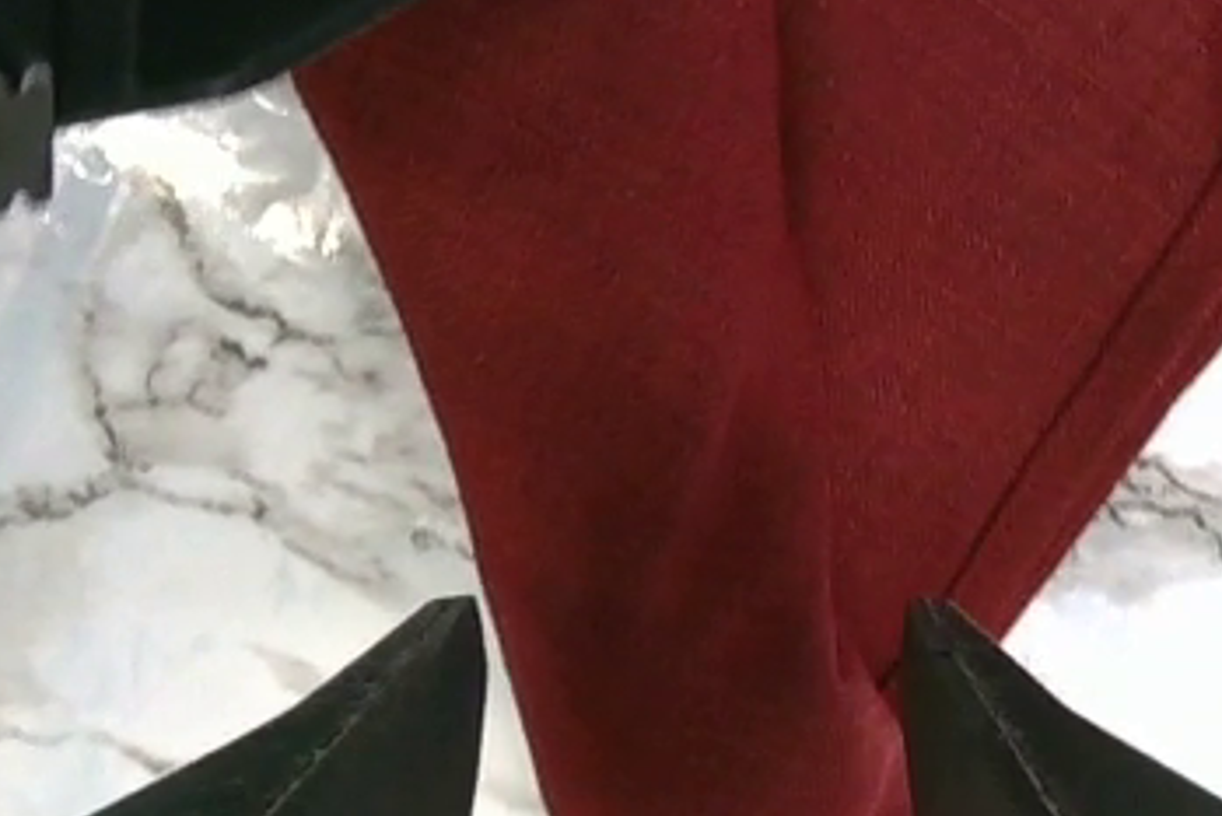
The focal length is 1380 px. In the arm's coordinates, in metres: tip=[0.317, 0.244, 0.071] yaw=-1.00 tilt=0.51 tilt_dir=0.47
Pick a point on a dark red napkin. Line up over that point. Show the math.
Dark red napkin: pixel (817, 208)
Going straight down, the gripper lands at: (685, 536)
Error right in the picture ≈ 0.019 m
Error up in the picture ≈ 0.035 m
Picture right, in the arm's axes = (cos(yaw), sin(yaw)) = (cos(-1.00), sin(-1.00)) = (0.540, -0.841)
Picture up, in the arm's axes = (-sin(yaw), cos(yaw)) = (0.841, 0.540)
Move = error right * picture right + error up * picture up = 0.019 * (0.540, -0.841) + 0.035 * (0.841, 0.540) = (0.040, 0.003) m
New position = tip + move = (0.317, 0.244) + (0.040, 0.003) = (0.357, 0.247) m
Length of the move = sqrt(0.040^2 + 0.003^2) = 0.040 m
Already lined up (within 0.02 m)? 0.040 >= 0.02, so no
